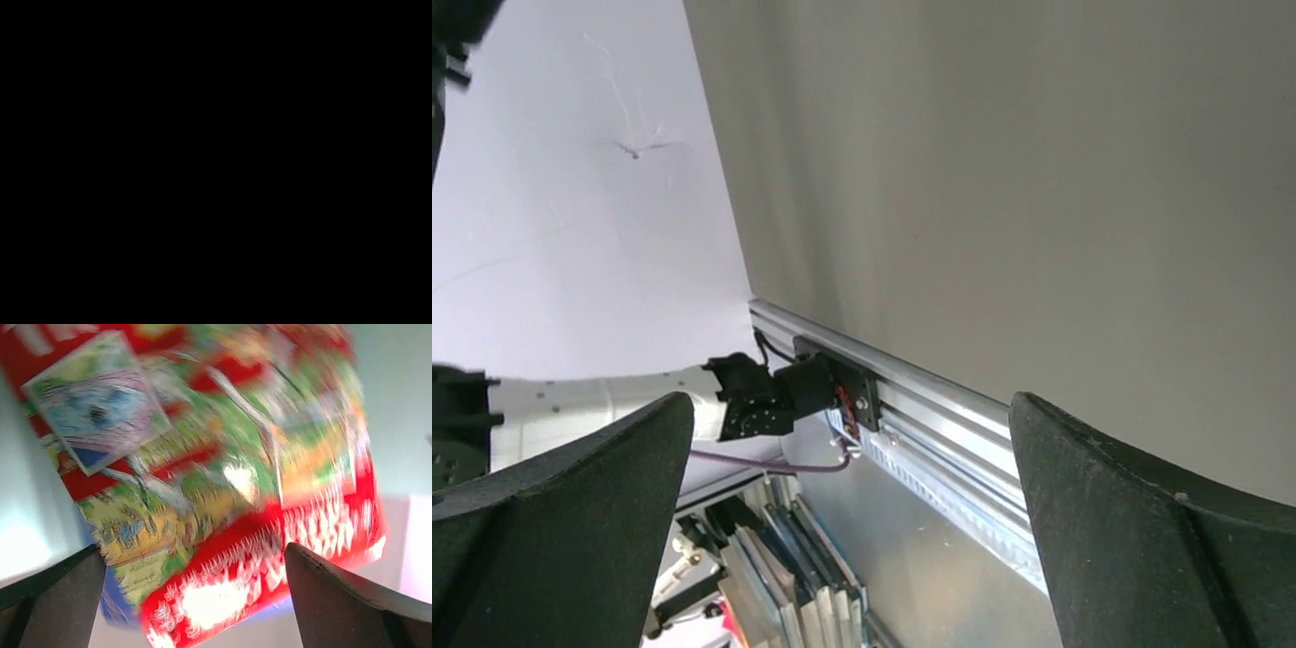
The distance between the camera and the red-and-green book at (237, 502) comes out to 14.3 centimetres.
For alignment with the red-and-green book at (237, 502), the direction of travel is right.
